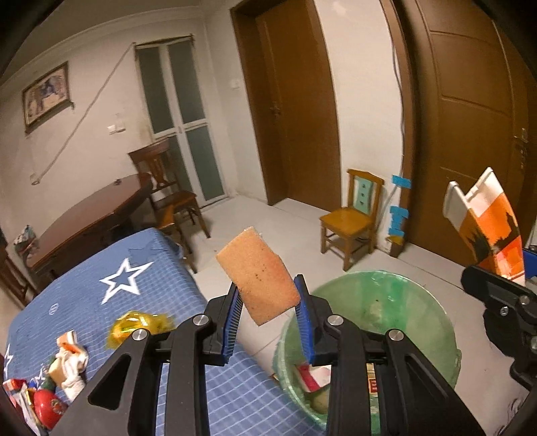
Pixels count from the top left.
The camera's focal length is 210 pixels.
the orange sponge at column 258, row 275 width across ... 2.6 centimetres
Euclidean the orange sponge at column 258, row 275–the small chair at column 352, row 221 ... 111.8 centimetres
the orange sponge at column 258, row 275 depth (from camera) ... 10.0 centimetres
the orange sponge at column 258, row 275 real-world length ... 4.6 centimetres
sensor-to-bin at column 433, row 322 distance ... 18.9 centimetres
